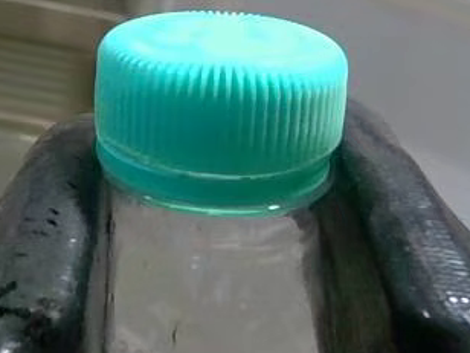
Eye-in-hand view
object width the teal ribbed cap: 1.2 in.
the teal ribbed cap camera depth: 2.6 in.
